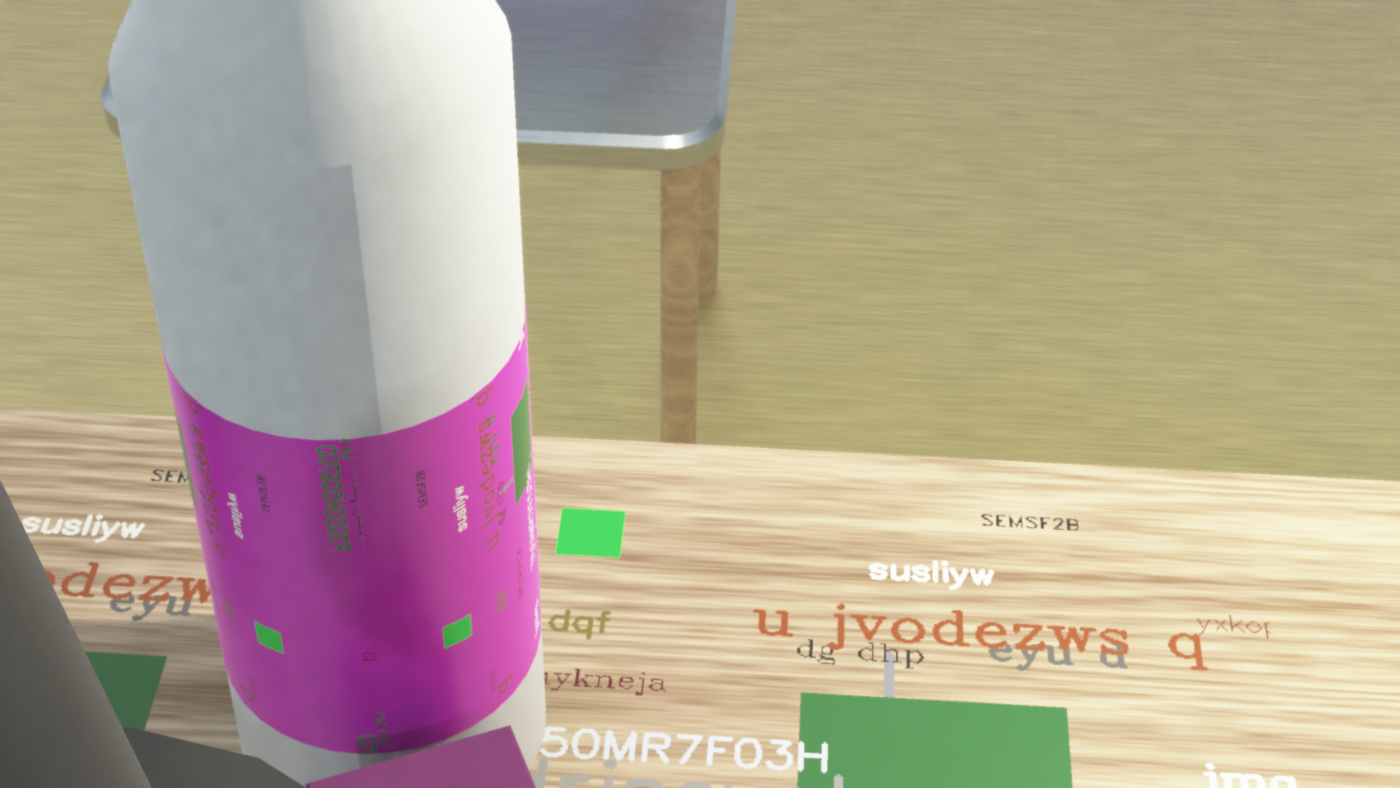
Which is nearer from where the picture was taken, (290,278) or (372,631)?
(290,278)

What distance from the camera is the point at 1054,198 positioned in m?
2.257

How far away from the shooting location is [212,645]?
0.677m

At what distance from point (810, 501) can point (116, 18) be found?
1.923 metres

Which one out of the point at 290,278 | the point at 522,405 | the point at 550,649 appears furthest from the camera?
the point at 550,649

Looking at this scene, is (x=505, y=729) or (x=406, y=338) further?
(x=505, y=729)

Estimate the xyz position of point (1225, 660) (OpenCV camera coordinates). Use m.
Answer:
(0.157, 0.080, 0.678)

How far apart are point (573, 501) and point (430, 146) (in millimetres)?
262

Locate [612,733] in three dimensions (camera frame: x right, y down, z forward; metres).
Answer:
(-0.025, 0.098, 0.655)

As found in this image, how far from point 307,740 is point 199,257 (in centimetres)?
16.2

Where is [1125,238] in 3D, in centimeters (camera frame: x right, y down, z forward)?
(41.6, -15.2, 221.2)

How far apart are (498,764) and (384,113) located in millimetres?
188

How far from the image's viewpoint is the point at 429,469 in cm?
53.5

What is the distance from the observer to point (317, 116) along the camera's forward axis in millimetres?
465

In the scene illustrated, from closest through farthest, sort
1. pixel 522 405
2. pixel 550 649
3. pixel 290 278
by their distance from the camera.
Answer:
pixel 290 278 < pixel 522 405 < pixel 550 649

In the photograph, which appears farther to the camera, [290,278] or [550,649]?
[550,649]

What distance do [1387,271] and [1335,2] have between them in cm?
47.3

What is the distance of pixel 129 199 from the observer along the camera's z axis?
2236 mm

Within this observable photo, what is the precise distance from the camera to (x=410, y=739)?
59.6 cm

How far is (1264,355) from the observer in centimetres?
208.8

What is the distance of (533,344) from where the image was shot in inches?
82.10

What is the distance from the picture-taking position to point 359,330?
499 mm

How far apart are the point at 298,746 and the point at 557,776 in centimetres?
7.9
